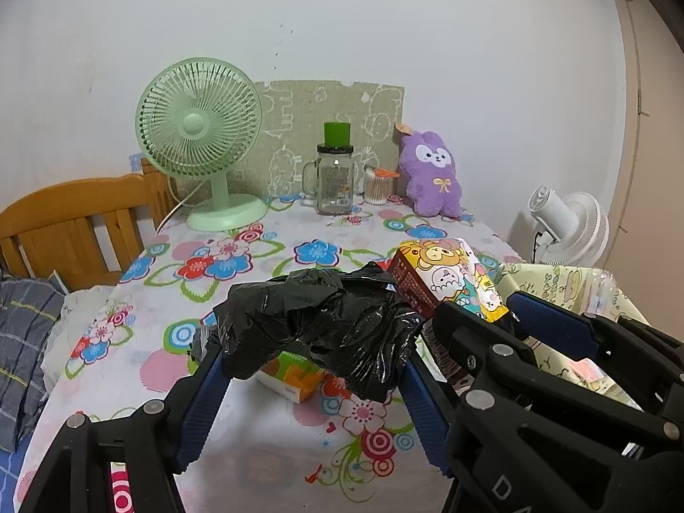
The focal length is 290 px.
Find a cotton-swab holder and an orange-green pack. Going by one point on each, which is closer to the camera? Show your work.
Cotton-swab holder: pixel (378, 186), depth ≈ 61.7 cm
Orange-green pack: pixel (293, 374), depth ≈ 23.3 cm
Depths: 23.3 < 61.7
Answer: orange-green pack
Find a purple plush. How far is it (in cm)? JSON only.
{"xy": [432, 176], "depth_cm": 56.5}
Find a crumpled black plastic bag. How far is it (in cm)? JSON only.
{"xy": [319, 322], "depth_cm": 10.1}
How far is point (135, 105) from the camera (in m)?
0.517
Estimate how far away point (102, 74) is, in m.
0.447
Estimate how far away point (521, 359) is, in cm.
6.9
